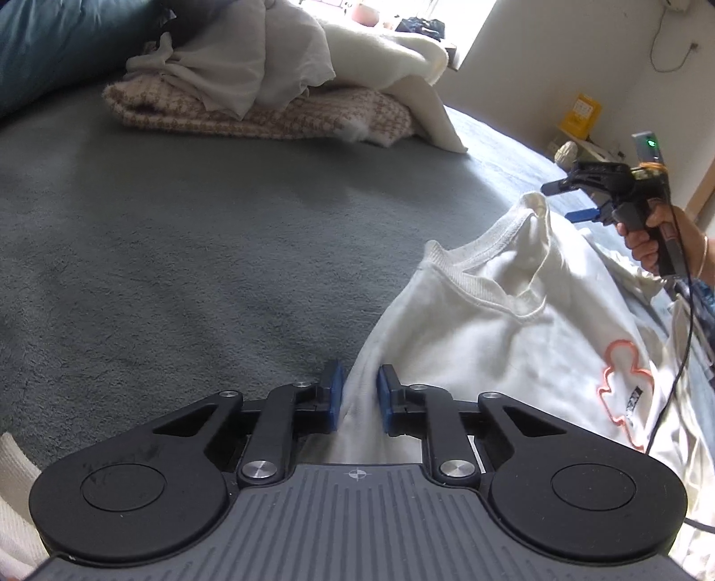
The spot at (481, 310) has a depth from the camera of 7.7 inches.
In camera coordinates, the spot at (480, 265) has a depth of 8.8 inches.
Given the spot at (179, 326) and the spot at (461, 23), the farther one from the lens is the spot at (461, 23).
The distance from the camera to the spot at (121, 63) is 11.3 inches.
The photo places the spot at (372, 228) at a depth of 9.4 inches.
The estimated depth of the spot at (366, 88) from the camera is 13.3 inches.
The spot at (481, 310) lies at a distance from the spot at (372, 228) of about 3.9 inches.
